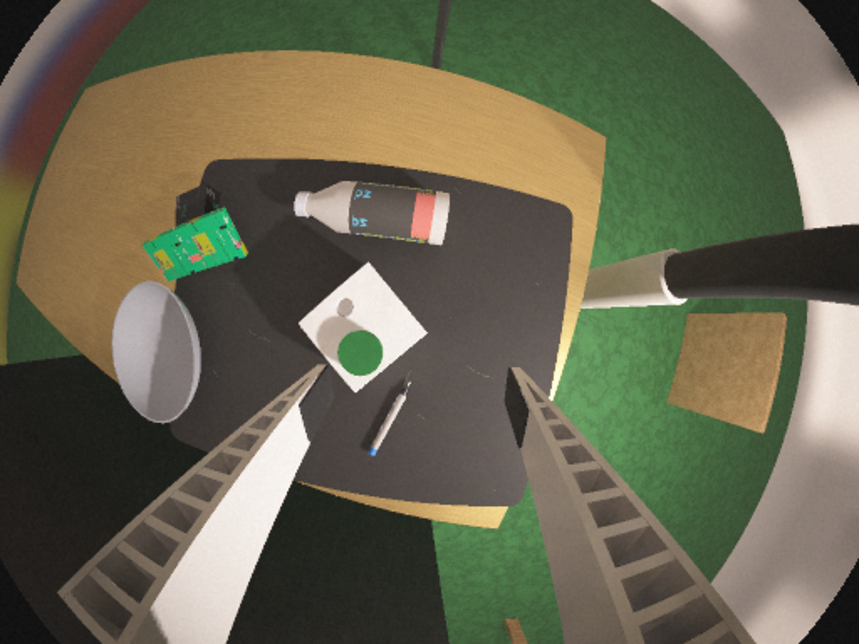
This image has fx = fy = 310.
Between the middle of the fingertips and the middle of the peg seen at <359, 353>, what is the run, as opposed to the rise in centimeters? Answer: 4.9 cm
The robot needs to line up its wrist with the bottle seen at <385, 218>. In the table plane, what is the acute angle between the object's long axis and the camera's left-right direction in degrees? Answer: 8°
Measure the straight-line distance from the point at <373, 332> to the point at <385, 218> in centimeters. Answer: 11.9 cm
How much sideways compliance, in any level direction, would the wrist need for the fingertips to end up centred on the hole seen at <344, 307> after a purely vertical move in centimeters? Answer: 7.4 cm
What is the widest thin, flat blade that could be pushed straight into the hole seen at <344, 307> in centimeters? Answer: 1.9 cm
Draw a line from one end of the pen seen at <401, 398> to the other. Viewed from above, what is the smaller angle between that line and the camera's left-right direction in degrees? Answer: 62°
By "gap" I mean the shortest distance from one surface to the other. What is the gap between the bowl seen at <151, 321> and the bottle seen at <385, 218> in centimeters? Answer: 18.2 cm
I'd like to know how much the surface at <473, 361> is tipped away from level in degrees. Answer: 0°
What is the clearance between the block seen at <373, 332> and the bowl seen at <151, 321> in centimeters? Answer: 15.0 cm
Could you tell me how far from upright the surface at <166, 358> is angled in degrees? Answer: 90°
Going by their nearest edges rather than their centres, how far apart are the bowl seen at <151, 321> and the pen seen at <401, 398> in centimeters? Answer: 23.5 cm
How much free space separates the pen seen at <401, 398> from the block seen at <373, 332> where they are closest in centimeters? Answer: 3.6 cm
